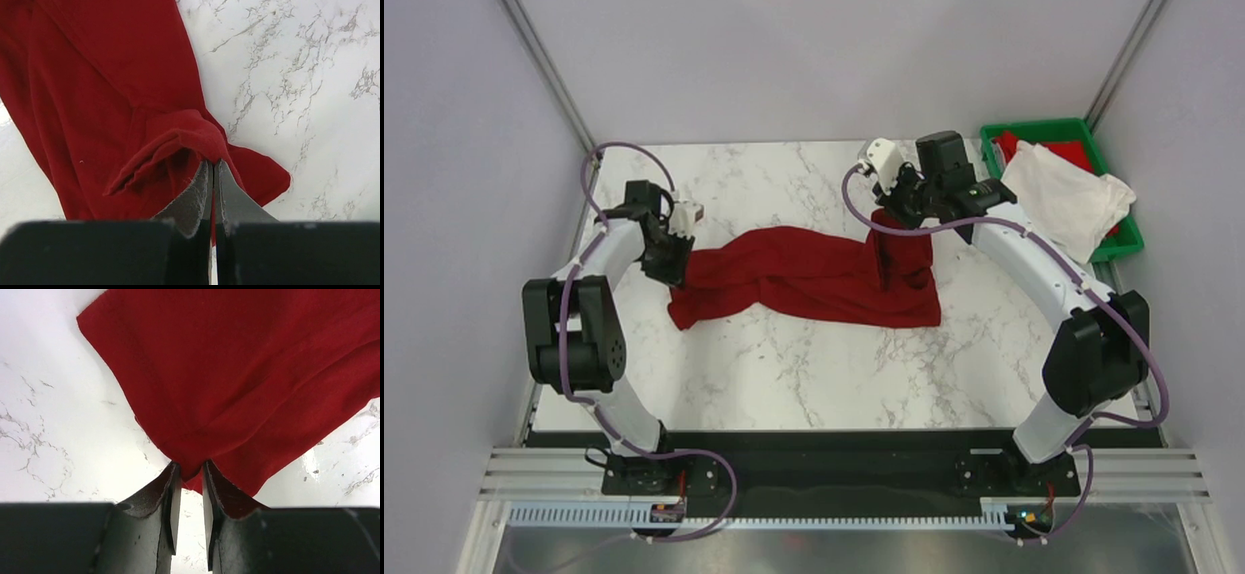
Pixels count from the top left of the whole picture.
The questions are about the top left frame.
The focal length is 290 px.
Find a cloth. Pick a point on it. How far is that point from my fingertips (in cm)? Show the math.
Where the fingertips would meet: at (214, 169), depth ≈ 14.9 cm
Cloth: at (94, 61), depth ≈ 29.4 cm
Forward = object depth - fingertip depth = 29.4 - 14.9 = 14.5 cm
Right of the fingertips ≈ -12.5 cm
Down from the fingertips ≈ -8.9 cm
Total distance = √(forward² + right² + down²) = √(14.5² + (-12.5)² + (-8.9)²) = 21.1 cm
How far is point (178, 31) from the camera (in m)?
0.317
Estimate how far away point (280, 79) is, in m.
0.365
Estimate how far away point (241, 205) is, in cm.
8.9
